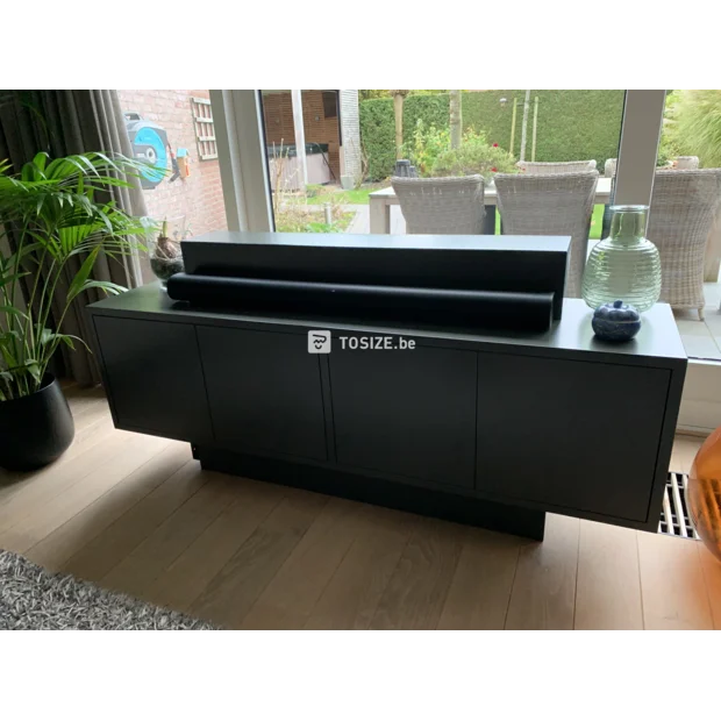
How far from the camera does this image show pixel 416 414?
5.49ft

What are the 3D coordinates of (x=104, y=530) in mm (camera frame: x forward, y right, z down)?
(1909, -816, 542)

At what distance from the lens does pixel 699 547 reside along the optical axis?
1.73 m

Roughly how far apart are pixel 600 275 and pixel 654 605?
2.91 ft

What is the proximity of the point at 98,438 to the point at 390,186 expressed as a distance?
1594mm

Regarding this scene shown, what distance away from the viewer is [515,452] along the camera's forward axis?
160cm

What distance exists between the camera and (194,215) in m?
2.91

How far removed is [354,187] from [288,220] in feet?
1.15

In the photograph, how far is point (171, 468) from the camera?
224cm

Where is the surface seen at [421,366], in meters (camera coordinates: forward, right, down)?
(1.62, 0.16, 0.02)

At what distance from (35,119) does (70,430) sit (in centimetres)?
126

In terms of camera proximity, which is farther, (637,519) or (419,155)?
(419,155)

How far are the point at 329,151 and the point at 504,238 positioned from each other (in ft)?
3.43

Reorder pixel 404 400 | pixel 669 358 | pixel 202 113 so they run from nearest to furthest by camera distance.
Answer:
pixel 669 358 < pixel 404 400 < pixel 202 113

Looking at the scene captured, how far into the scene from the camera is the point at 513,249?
164 centimetres

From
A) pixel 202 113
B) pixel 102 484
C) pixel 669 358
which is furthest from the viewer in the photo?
pixel 202 113

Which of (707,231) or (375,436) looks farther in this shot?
(707,231)

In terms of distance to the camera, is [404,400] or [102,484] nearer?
[404,400]

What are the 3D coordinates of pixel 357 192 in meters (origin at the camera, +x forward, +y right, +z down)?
(2.57, -0.01, -0.72)

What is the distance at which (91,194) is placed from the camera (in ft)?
7.57

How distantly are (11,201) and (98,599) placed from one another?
117 cm

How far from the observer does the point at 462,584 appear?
5.33ft

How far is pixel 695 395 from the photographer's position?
2266 mm
